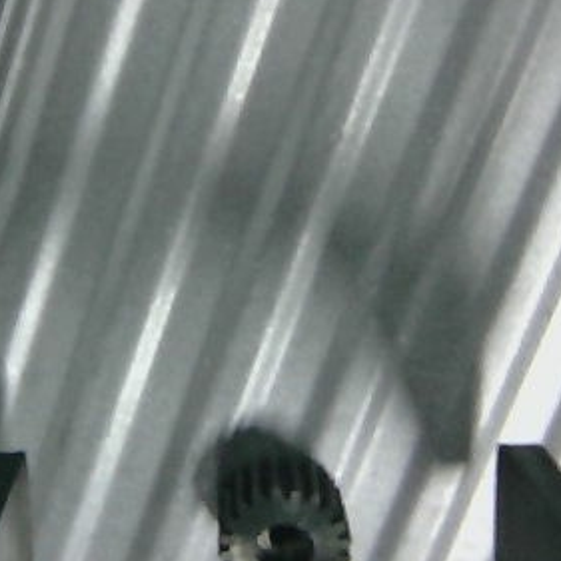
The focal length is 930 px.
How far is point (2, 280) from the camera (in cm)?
15.1
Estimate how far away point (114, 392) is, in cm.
15.5
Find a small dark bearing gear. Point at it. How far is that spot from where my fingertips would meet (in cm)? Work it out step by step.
Where the fingertips would meet: pixel (257, 484), depth ~ 16.0 cm
Small dark bearing gear: pixel (284, 520), depth ~ 14.8 cm
Forward = object depth - fingertip depth = 14.8 - 16.0 = -1.2 cm
Right of the fingertips ~ 0.3 cm
Down from the fingertips ~ 0.2 cm
Distance = sqrt(forward**2 + right**2 + down**2) = sqrt((-1.2)**2 + 0.3**2 + 0.2**2) = 1.3 cm
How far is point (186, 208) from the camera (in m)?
0.149
